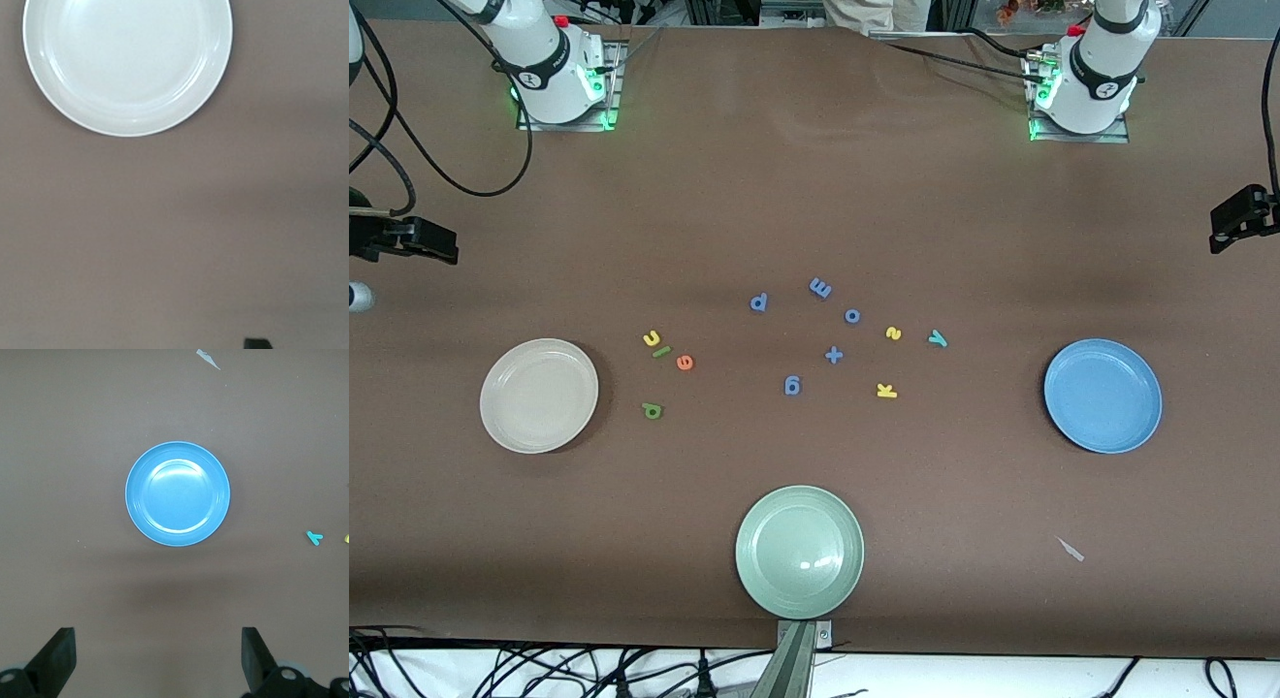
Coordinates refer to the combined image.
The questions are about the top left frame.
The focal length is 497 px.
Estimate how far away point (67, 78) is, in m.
0.500
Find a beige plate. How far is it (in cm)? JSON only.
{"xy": [127, 28], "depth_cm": 48.4}
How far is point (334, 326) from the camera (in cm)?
59.7
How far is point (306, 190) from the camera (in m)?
0.543
